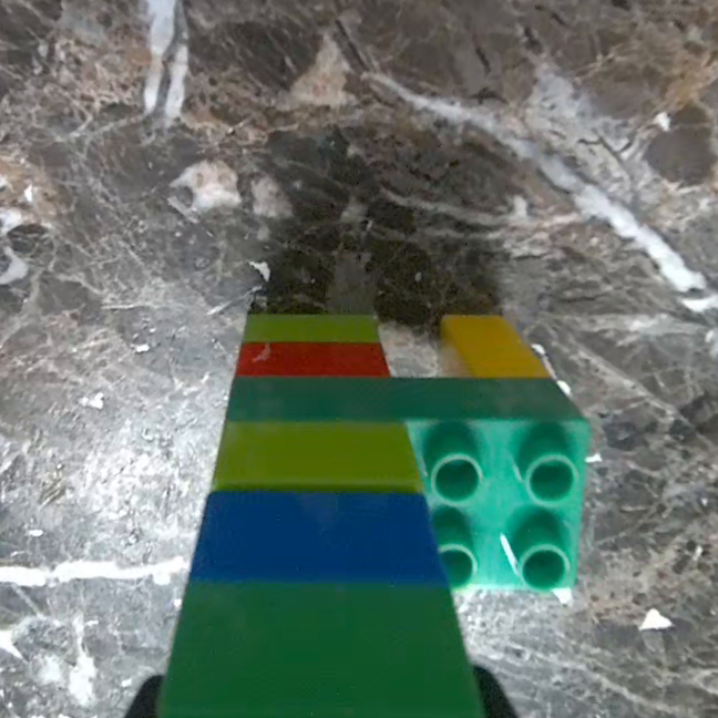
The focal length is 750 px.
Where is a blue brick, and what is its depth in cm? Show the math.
Position in the image: (269, 537)
Endpoints: (198, 535), (434, 539)
Apparent span = sqrt((434 - 198)**2 + (539 - 535)**2) = 236 px
True span ~ 3.0 cm
Depth = focal length * true span / apparent span = 750 * 3.0 / 236 = 9.5 cm
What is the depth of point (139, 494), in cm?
19.6
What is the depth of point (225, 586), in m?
0.086
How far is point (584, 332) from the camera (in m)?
0.185
